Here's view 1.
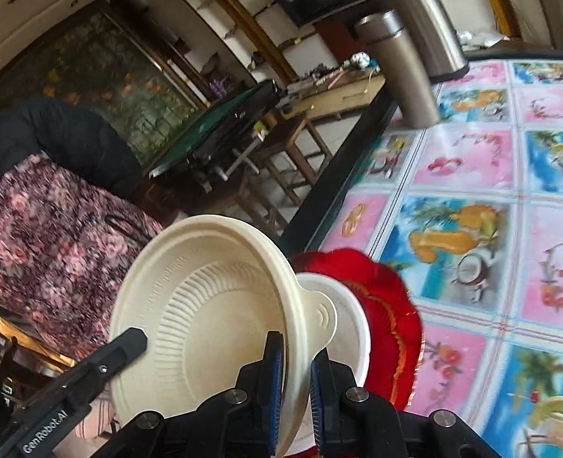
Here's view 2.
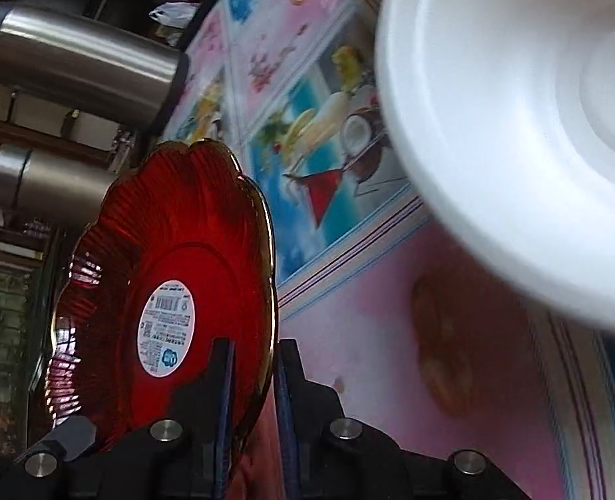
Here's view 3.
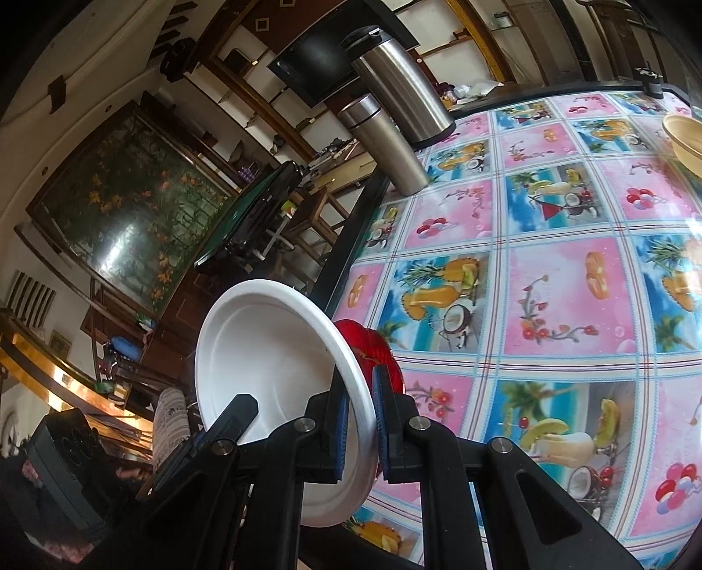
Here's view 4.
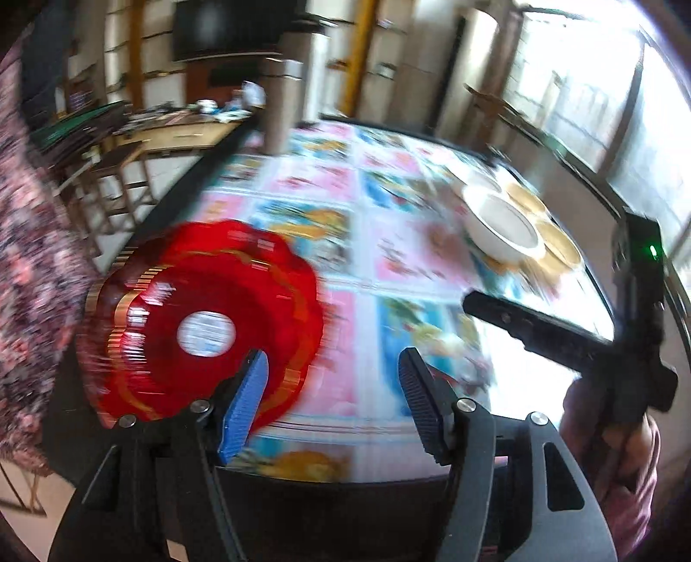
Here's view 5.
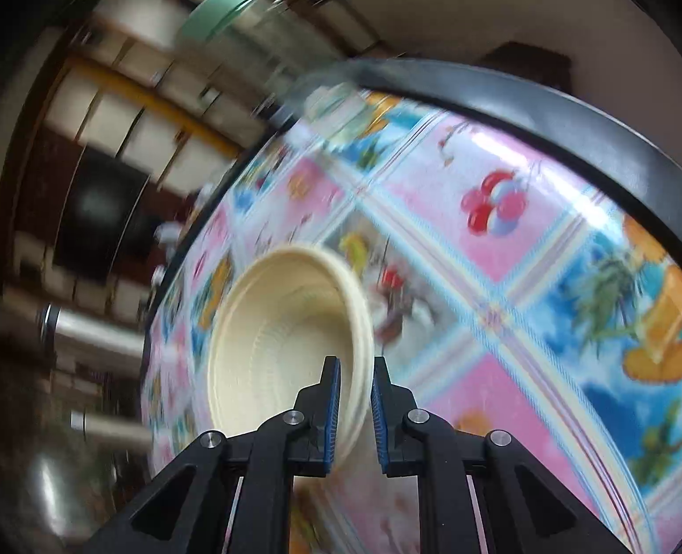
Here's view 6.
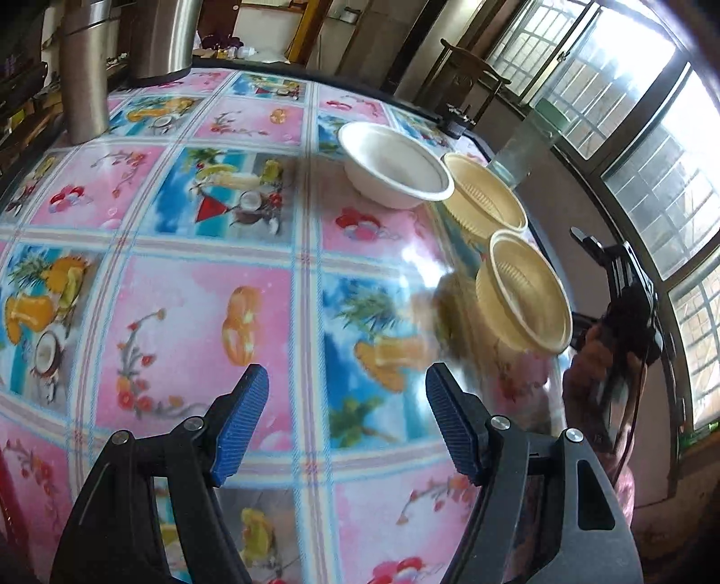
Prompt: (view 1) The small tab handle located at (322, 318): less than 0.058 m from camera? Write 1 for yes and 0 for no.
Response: 0

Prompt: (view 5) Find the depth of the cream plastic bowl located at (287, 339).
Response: 0.185 m.

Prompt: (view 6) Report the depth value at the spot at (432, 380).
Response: 0.106 m.

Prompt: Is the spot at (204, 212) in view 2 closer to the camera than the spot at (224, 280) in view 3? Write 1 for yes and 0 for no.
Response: 1

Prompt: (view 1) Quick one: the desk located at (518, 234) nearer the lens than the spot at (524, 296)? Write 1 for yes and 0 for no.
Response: 0

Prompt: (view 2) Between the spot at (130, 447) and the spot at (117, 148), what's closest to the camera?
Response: The spot at (130, 447).

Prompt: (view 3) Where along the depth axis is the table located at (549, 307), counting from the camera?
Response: 0.193 m.

